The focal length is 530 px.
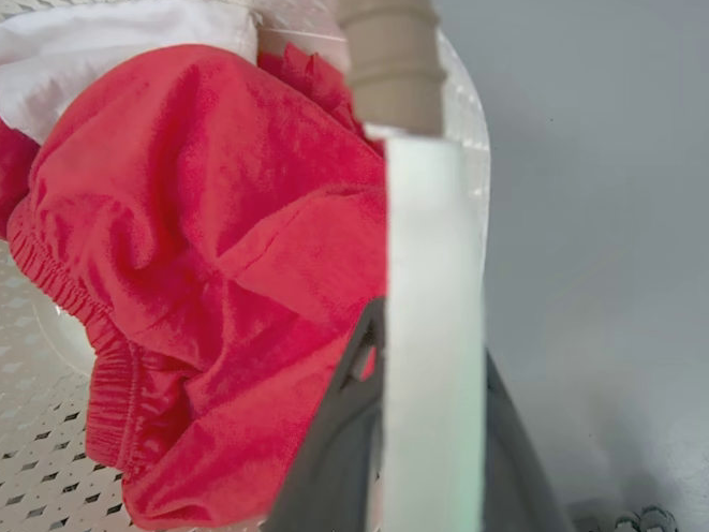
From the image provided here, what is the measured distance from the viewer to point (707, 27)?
1.248 ft

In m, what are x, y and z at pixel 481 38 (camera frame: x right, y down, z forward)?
(0.107, -0.193, 0.448)

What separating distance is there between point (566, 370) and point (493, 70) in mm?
266

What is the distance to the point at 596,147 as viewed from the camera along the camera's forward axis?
0.421 metres

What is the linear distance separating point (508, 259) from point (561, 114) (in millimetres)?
128

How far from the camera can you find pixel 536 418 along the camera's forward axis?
453 millimetres

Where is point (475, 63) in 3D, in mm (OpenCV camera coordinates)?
(103, -173, 452)

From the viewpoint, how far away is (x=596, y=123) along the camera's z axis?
1.376 feet

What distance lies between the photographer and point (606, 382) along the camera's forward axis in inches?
17.04

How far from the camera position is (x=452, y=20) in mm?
455

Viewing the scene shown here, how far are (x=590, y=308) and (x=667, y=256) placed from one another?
0.073m

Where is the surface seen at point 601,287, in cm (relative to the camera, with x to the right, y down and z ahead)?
(20.6, 1.9, 42.9)

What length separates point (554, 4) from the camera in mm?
423

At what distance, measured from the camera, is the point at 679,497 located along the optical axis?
41.6 cm

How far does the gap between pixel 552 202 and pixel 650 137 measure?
90 millimetres

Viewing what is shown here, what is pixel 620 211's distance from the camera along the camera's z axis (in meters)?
0.418

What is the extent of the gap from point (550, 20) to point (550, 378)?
0.985 ft
